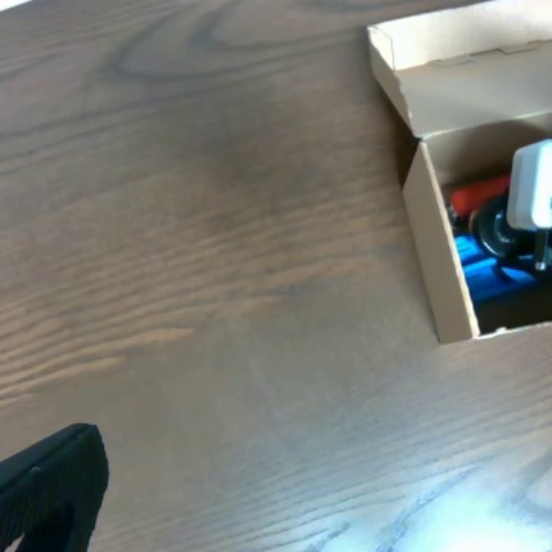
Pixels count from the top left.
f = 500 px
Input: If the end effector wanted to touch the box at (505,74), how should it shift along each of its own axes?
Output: right: 5.4 inches, then up: 1.7 inches, then forward: 13.7 inches
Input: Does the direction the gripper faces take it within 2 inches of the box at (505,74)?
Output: no
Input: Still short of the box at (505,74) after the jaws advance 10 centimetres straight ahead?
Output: yes
